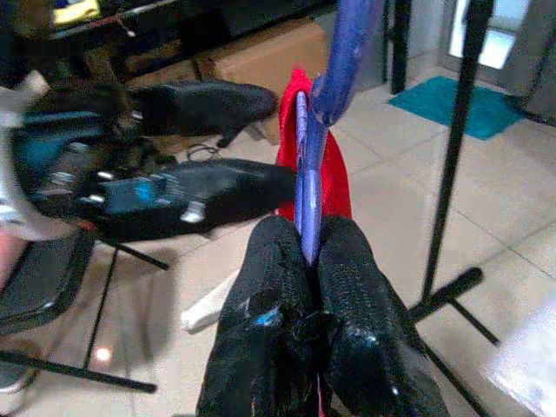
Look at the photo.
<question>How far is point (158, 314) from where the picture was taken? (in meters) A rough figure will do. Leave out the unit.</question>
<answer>1.05</answer>
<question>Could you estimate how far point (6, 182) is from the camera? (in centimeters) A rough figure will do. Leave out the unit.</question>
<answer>12</answer>
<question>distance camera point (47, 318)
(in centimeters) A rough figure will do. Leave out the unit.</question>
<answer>70</answer>
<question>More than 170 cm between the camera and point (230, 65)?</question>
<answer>No.</answer>
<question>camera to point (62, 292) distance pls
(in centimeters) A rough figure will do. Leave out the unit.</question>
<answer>72</answer>
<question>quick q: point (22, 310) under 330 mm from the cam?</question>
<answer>No.</answer>
